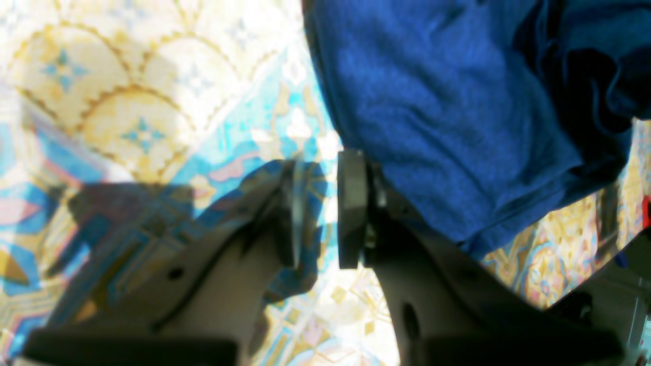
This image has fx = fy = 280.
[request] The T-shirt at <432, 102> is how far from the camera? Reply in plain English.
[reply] Along the camera's viewing axis, the T-shirt at <432, 102> is 13.3 centimeters out.
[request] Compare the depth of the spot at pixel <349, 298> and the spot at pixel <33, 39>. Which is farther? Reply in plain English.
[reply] Comparing the spot at pixel <33, 39> and the spot at pixel <349, 298>, the more distant object is the spot at pixel <349, 298>.
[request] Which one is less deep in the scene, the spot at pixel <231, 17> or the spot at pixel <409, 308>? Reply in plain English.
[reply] The nearer to the camera, of the spot at pixel <231, 17> and the spot at pixel <409, 308>, is the spot at pixel <409, 308>.
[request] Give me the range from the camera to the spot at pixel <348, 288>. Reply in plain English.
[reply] Along the camera's viewing axis, the spot at pixel <348, 288> is 15.2 centimeters out.
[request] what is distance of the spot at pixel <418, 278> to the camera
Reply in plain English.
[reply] The distance between the lens and the spot at pixel <418, 278> is 7.3 centimeters.
